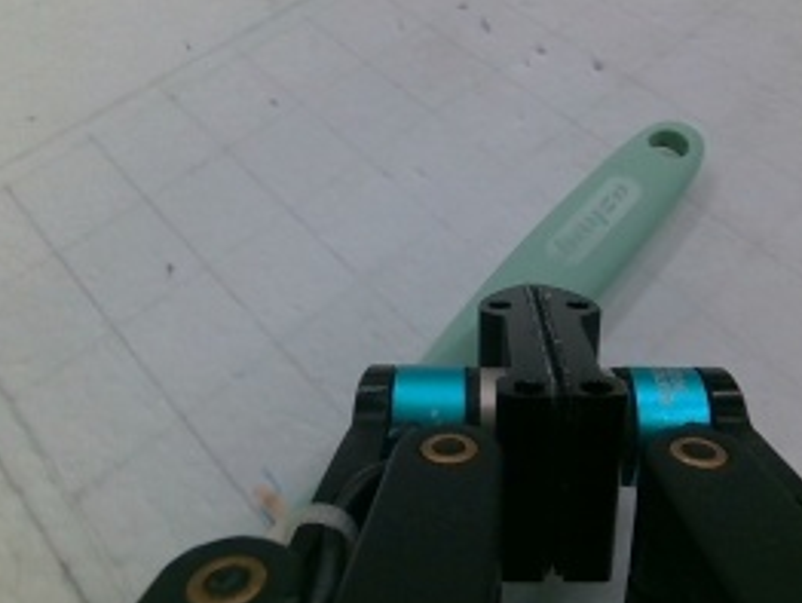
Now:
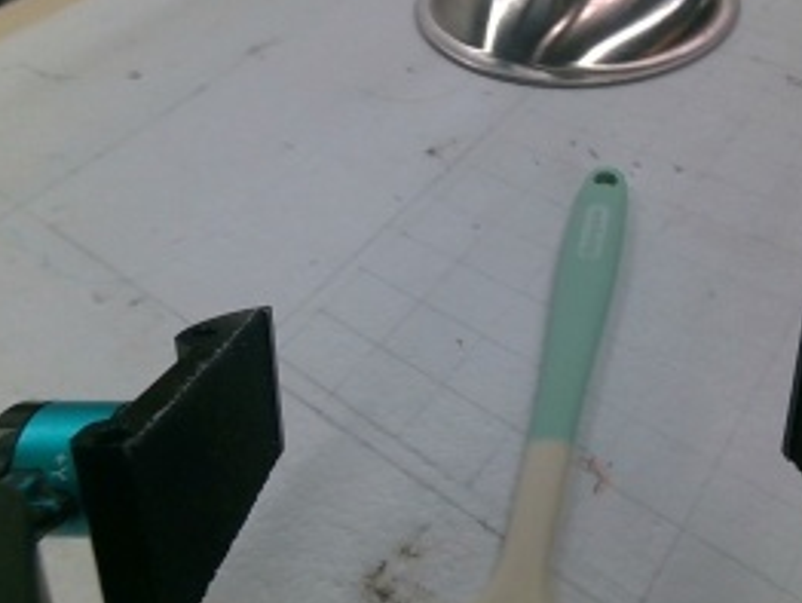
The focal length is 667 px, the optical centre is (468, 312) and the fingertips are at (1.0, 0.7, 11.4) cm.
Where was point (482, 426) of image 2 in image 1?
[138, 407]
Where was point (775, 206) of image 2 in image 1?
[720, 143]
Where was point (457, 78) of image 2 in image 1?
out of view
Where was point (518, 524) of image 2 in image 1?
[119, 579]
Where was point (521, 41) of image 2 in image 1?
out of view
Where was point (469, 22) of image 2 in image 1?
out of view
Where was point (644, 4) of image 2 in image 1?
out of view
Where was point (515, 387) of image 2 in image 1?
[215, 354]
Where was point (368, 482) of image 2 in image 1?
out of view
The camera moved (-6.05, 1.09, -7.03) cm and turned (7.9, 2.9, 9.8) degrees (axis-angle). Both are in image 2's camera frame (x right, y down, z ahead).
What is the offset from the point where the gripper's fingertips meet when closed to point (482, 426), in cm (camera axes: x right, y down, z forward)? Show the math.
Match in image 1: (138, 407)
Lens distortion: small
Without the rotation = (138, 407) rotated by (-7.9, -2.9, -9.8) degrees = (113, 569)
Disparity in x = 113 - 482 = -369 px
Pixels from centre = 113 - 468 = -355 px
Depth = (focal length · move right - pixels from centre · move ahead) / disparity = (667 · (-6.05) - (-355) · (-7.03)) / (-369) = (-4035.35 - 2495.65) / (-369) = -6531 / (-369) = 17.7 cm
Right of the camera = (x - centre x) · depth / focal length = (482 - 468) · 17.7 / 667 = 0.4 cm
Down from the camera = (y - centre y) · depth / focal length = (426 - 312) · 17.7 / 667 = 3.0 cm
From the fingertips = (right, down, depth) - fingertips = (0.4, 3.0, 17.7) - (1.0, 0.7, 11.4) = (-0.6, 2.3, 6.3) cm
Between the fingers? no
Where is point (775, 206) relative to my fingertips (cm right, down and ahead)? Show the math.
Match in image 1: (720, 143)
Lens distortion: small
Without the rotation = (720, 143) rotated by (-7.9, -2.9, -9.8) degrees = (653, 204)
Disparity in x = 653 - 775 = -122 px
Pixels from centre = 653 - 468 = 185 px
Depth = (focal length · move right - pixels from centre · move ahead) / disparity = (667 · (-6.05) - 185 · (-7.03)) / (-122) = (-4035.35 - (-1300.55)) / (-122) = -2734.8 / (-122) = 22.4 cm
Right of the camera = (x - centre x) · depth / focal length = (775 - 468) · 22.4 / 667 = 10.3 cm
Down from the camera = (y - centre y) · depth / focal length = (206 - 312) · 22.4 / 667 = -3.6 cm
From the fingertips = (right, down, depth) - fingertips = (10.3, -3.6, 22.4) - (1.0, 0.7, 11.4) = (9.3, -4.3, 11.0) cm
Between the fingers? no
